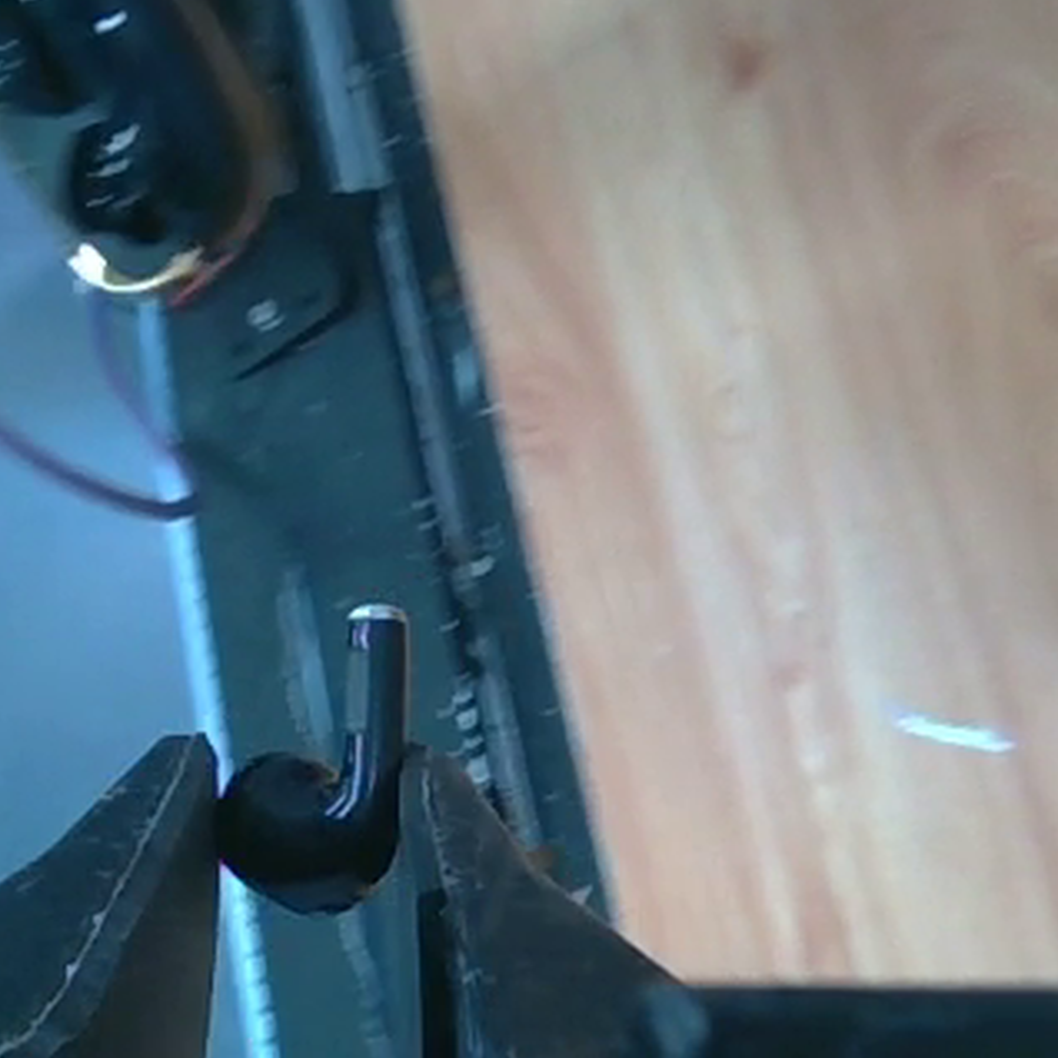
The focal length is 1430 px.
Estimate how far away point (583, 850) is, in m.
0.458
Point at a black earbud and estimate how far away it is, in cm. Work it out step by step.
Pixel: (304, 830)
Opposite edges: (262, 890), (407, 691)
Apparent span = sqrt((407 - 262)**2 + (890 - 691)**2) = 246 px
Real span ~ 2.4 cm
Distance = focal length * real span / apparent span = 1430 * 2.4 / 246 = 14.0 cm
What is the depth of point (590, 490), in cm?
45.4
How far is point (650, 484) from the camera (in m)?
0.438
